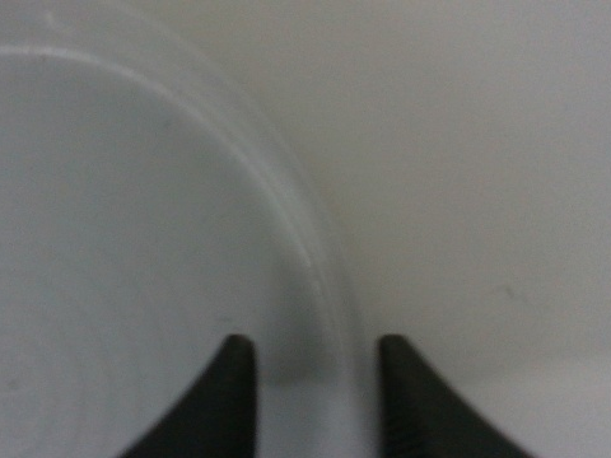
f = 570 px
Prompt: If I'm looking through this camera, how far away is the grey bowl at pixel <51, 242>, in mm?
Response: The depth is 124 millimeters.

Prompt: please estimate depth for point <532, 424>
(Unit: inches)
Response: Its depth is about 4.7 inches.

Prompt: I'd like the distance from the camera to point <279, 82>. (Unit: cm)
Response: 12.3 centimeters from the camera.

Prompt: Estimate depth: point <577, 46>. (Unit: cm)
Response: The camera is 11.7 centimeters from point <577, 46>.

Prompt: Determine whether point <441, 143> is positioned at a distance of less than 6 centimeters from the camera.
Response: No.

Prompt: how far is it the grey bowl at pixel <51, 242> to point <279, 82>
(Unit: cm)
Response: 6.1 centimeters or so.

